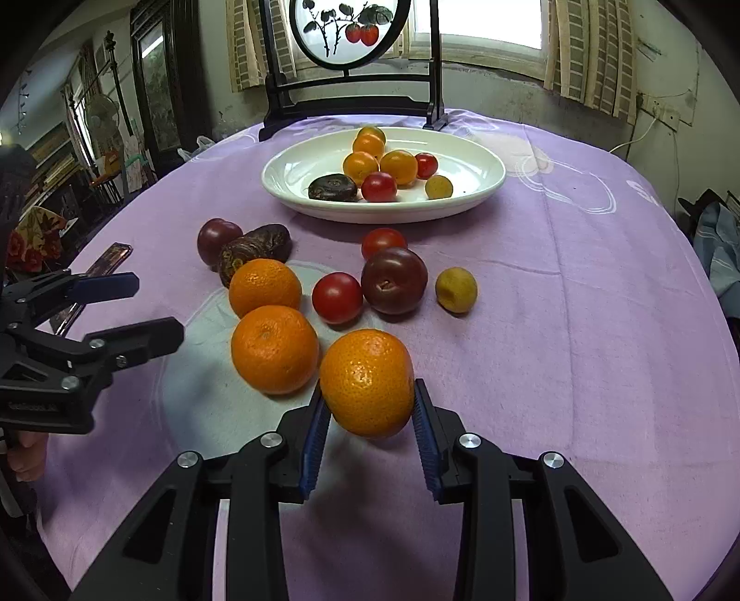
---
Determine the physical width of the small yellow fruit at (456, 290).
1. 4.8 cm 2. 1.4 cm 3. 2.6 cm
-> 3
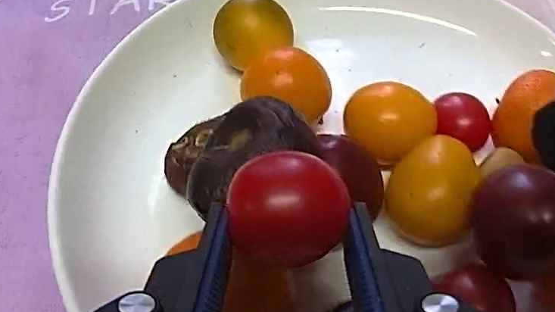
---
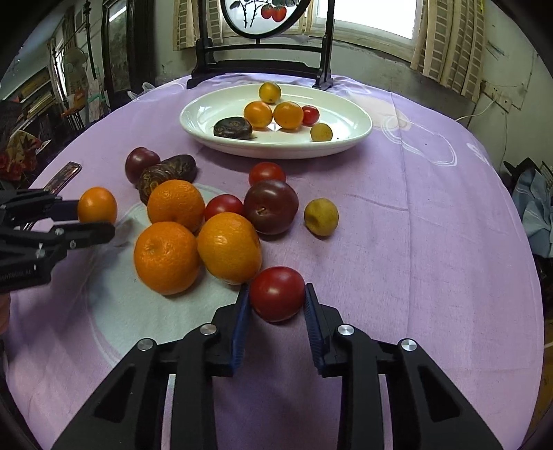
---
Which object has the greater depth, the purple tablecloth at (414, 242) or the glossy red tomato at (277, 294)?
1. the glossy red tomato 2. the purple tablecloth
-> 2
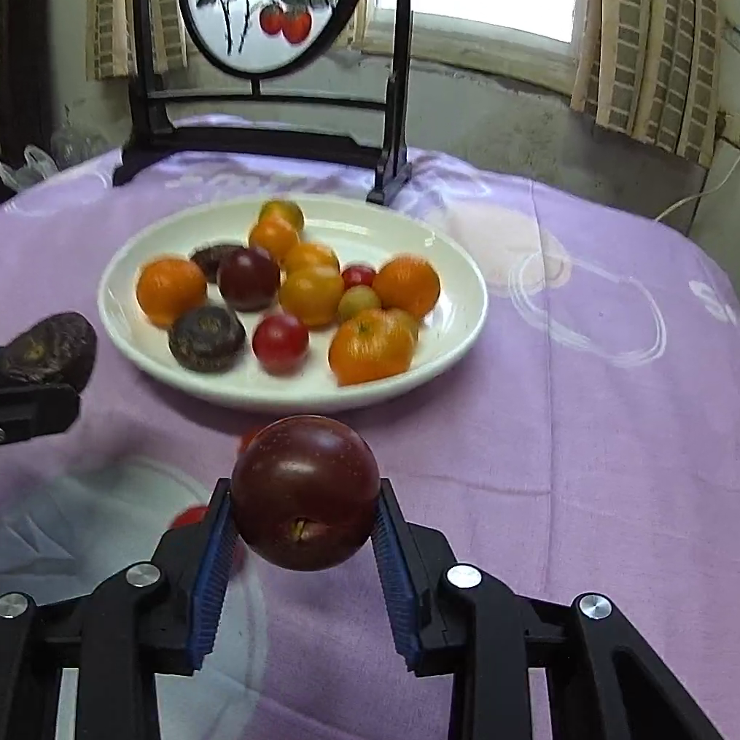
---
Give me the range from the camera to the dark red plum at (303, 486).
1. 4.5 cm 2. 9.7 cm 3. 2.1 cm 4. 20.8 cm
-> 2
